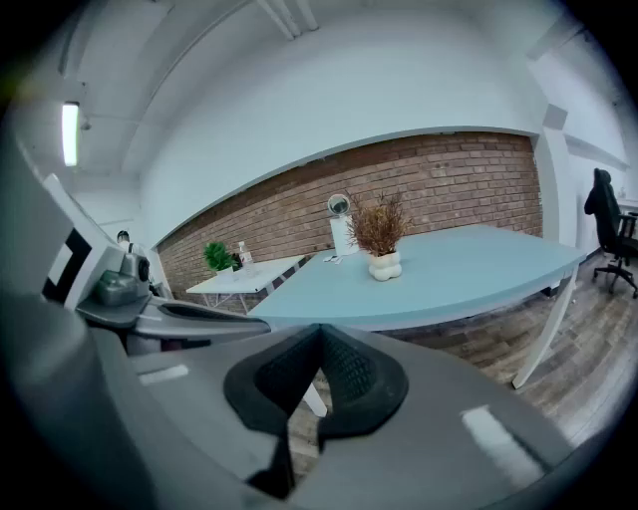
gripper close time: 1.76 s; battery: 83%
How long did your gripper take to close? 1.76 s
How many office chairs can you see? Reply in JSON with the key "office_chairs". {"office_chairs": 1}
Length of the straight line joining the plant seen at (x=381, y=245) and the spot at (x=329, y=169)? (in mm) 812
Who is nearer to the camera, the plant seen at (x=381, y=245) or the spot at (x=257, y=172)? plant seen at (x=381, y=245)
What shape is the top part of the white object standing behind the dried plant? Round
Of the spot at (x=378, y=274) and the spot at (x=282, y=220), which one is farther from the camera? spot at (x=282, y=220)
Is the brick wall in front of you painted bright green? No, the bricks are reddish-brown.
